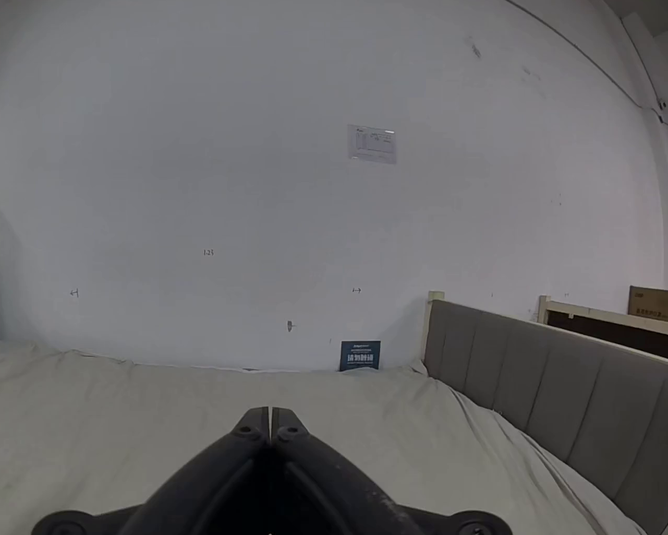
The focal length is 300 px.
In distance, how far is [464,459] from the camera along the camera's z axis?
554 millimetres

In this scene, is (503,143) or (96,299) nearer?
(96,299)

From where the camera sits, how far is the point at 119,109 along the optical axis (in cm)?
98.6

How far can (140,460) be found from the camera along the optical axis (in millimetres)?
430

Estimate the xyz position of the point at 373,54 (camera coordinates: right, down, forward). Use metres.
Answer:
(0.246, -1.068, 1.256)

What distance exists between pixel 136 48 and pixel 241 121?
0.751 m

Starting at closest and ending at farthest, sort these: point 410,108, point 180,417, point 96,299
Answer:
point 180,417
point 96,299
point 410,108

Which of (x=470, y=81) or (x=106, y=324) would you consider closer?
(x=106, y=324)

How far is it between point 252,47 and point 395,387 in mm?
1573

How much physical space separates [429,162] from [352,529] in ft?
4.783

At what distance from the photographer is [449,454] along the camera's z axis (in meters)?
0.577

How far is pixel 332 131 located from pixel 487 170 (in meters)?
0.838

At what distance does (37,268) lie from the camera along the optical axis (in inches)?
35.46

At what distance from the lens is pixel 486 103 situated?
1416mm

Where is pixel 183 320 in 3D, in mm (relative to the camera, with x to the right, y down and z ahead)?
(-604, 214, 1079)

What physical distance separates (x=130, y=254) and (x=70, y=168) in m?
0.556

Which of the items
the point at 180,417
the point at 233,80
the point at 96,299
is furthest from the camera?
the point at 233,80

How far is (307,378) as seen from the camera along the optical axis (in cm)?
104.9

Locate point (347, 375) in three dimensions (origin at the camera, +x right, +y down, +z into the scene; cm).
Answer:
(6.0, 41.5, 110.9)

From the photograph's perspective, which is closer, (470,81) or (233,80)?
(233,80)

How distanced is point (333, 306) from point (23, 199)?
1629mm

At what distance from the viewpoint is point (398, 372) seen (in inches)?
45.00

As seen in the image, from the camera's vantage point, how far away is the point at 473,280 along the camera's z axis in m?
1.379
